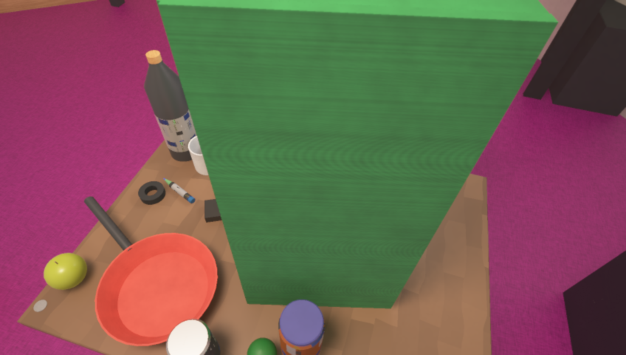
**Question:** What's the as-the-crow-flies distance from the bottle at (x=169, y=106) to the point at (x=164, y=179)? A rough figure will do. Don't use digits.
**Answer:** two hundred six millimetres

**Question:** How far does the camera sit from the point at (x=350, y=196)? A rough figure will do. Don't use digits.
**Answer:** four hundred fifty-three millimetres

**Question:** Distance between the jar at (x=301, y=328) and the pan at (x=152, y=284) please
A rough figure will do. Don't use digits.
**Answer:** three hundred eighty-two millimetres

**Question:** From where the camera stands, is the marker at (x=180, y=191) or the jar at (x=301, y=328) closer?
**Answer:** the jar

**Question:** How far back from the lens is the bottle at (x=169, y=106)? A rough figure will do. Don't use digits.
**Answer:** eight hundred fifty-seven millimetres

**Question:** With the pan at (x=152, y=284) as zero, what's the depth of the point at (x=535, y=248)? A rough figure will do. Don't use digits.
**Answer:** one thousand one hundred forty-two millimetres

